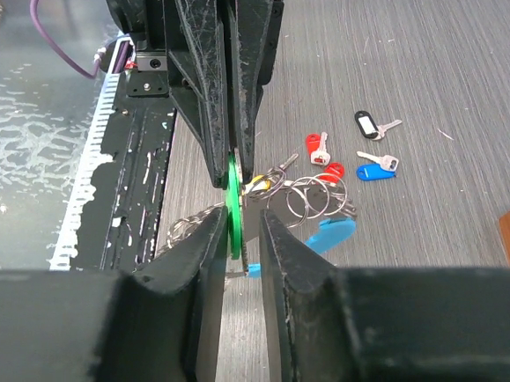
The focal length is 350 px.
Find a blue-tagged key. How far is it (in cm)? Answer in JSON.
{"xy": [369, 172], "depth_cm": 43.8}
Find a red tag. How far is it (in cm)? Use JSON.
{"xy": [334, 168], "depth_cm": 44.7}
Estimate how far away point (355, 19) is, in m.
0.580
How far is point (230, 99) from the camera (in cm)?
14.9
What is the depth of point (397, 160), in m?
0.442
